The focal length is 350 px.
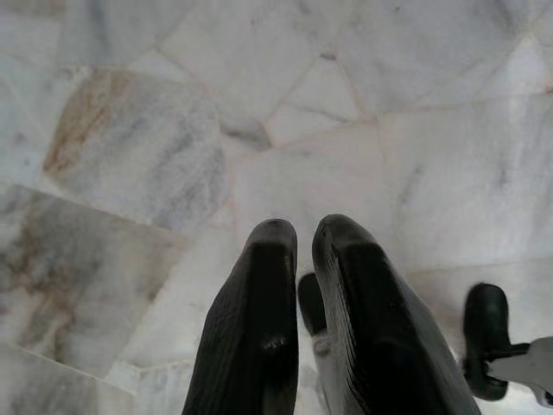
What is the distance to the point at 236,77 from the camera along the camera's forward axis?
29.35 inches

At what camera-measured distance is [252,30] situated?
0.76 m

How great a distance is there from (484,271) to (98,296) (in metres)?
0.75

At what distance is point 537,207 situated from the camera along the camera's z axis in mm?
649

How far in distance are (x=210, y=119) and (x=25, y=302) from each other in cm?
54.4

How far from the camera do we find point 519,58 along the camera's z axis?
69.0 centimetres

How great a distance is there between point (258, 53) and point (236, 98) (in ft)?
0.37

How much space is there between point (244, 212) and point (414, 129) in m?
0.38

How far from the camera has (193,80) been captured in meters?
0.76

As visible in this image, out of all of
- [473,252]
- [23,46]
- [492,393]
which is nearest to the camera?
[492,393]

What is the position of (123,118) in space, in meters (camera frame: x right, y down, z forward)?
(-0.347, -0.203, 0.767)

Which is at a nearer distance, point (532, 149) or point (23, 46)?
point (532, 149)

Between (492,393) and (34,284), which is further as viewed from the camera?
(34,284)

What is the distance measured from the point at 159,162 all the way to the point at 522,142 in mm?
727

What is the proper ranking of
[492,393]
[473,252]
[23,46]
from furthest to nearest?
[23,46]
[473,252]
[492,393]

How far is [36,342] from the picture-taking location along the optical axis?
71.3 centimetres

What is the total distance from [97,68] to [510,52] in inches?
35.35

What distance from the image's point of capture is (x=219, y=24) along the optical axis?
0.78 m

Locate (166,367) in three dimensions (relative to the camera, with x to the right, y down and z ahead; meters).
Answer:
(-0.222, 0.306, 0.681)

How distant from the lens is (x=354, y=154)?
695 mm

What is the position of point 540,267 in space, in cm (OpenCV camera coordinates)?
(47.6, 10.4, 63.3)

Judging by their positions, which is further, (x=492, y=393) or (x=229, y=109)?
(x=229, y=109)

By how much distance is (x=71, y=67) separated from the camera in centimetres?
81.9
